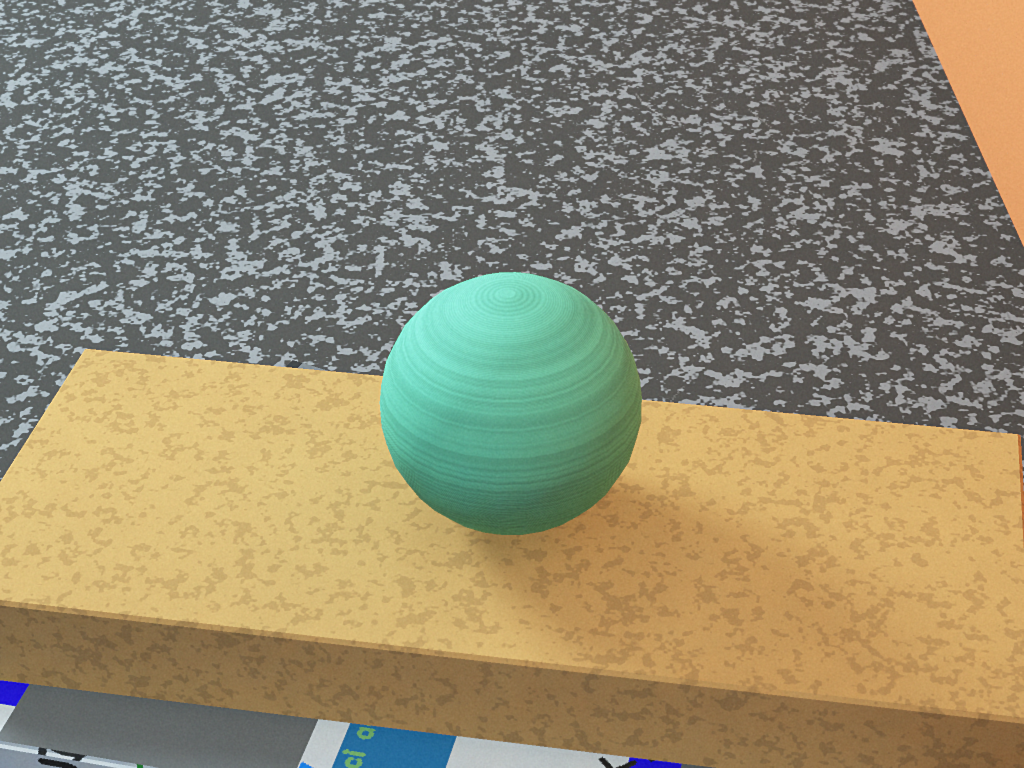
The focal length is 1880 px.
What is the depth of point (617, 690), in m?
0.369
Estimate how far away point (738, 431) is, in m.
0.428
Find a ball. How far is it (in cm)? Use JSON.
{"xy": [510, 403], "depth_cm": 36.5}
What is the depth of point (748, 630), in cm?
37.5
